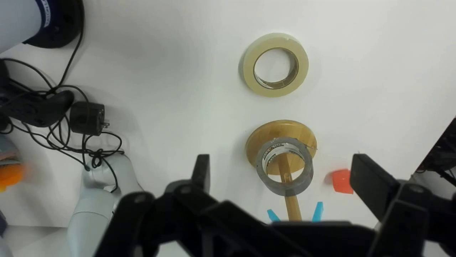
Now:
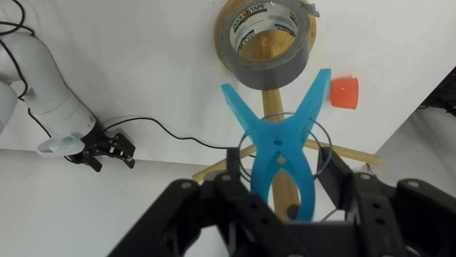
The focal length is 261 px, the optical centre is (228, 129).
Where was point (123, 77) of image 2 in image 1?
[179, 175]
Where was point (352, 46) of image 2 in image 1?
[344, 150]
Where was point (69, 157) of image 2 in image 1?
hidden
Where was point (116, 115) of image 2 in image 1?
hidden
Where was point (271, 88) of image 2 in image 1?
[290, 195]
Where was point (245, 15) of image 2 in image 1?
[270, 149]
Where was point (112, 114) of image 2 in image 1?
hidden
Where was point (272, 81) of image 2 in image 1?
[291, 192]
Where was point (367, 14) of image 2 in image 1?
[351, 132]
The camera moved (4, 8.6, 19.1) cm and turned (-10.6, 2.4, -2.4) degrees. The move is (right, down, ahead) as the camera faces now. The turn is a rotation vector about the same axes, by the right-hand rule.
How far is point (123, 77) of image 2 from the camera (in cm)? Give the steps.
Same point in image 1: (179, 175)
Lens distortion: small
Without the rotation = (179, 175) rotated by (10.6, -2.4, 2.4) degrees = (167, 124)
Disparity in y = 124 - 77 = 47 px
Pixels from centre = 124 - 129 = -5 px
Depth = (focal length * move down - pixels from centre * move ahead) / disparity = (261 * 8.6 - (-5) * 19.1) / 47 = (2244.6 - (-95.5)) / 47 = 2340.1 / 47 = 49.8 cm
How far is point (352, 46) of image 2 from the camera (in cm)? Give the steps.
Same point in image 1: (344, 150)
Lens distortion: small
Without the rotation = (344, 150) rotated by (10.6, -2.4, 2.4) degrees = (331, 106)
Disparity in y = 106 - 46 = 60 px
Pixels from centre = 106 - 129 = -23 px
Depth = (focal length * move down - pixels from centre * move ahead) / disparity = (261 * 8.6 - (-23) * 19.1) / 60 = (2244.6 - (-439.3)) / 60 = 2683.9 / 60 = 44.7 cm
